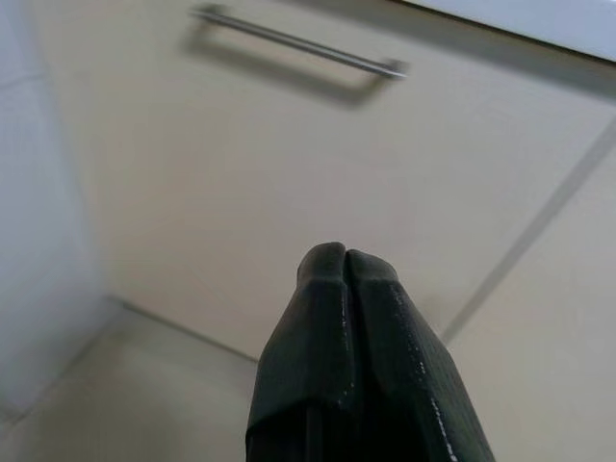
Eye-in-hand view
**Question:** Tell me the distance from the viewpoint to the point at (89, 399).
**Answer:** roughly 80.4 cm

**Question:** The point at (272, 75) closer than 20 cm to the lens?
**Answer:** no

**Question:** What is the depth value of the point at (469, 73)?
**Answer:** roughly 33.4 cm

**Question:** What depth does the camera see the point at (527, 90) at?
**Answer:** roughly 32.9 cm

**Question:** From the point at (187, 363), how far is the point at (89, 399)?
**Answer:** roughly 20.3 cm

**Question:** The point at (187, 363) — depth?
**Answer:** roughly 85.5 cm

